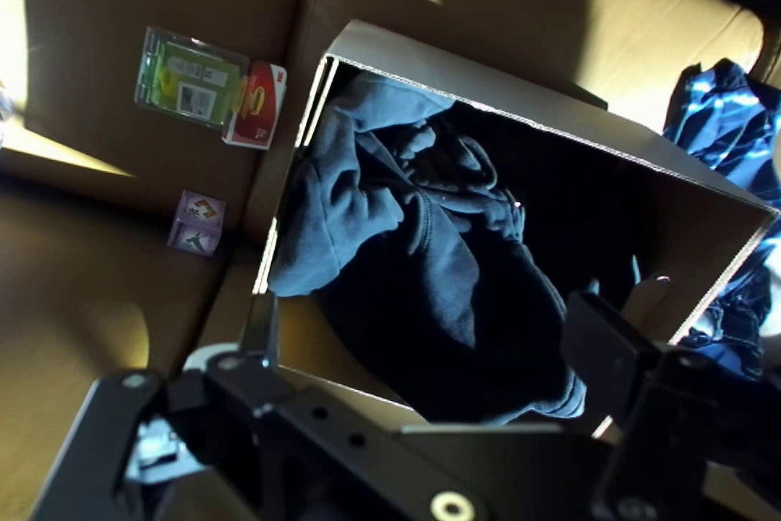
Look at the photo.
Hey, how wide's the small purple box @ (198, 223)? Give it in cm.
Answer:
6.6 cm.
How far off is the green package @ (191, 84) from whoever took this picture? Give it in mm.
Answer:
664 mm.
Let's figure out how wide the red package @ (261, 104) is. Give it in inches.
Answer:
2.0 in.
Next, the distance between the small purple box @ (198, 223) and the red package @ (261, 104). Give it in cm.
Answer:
18.3 cm.
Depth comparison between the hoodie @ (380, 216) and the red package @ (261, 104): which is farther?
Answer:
The red package.
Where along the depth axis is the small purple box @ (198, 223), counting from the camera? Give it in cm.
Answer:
73.3 cm.
